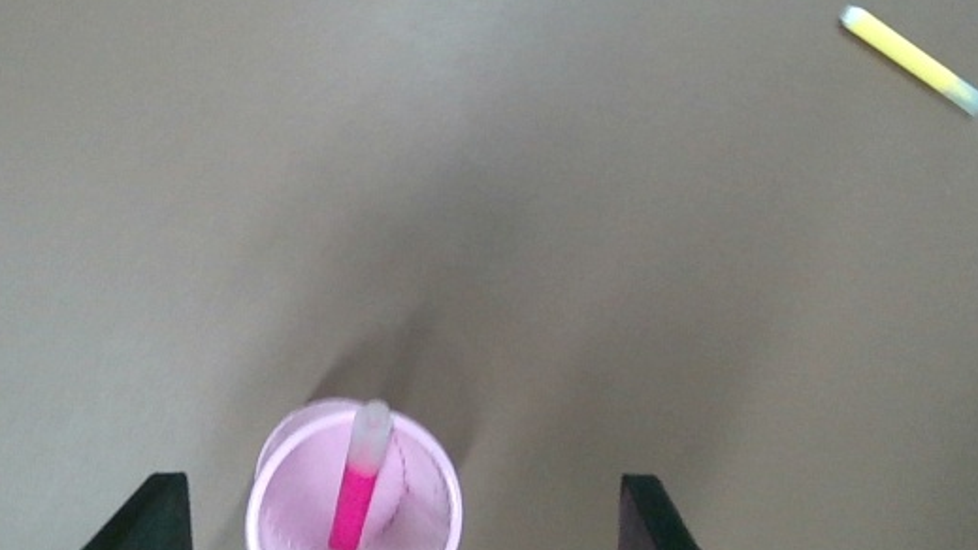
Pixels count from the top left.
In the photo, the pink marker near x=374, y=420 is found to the left of the gripper.
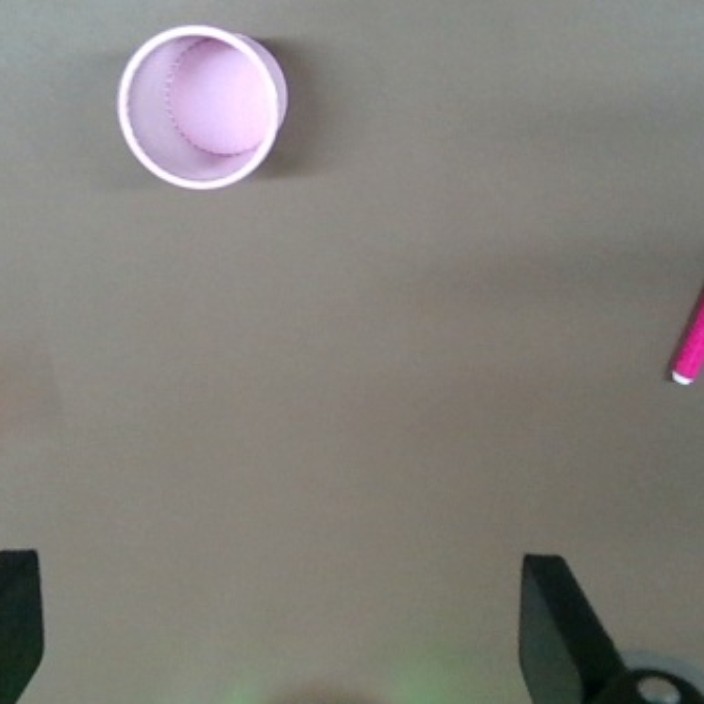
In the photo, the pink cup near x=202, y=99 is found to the left of the gripper.
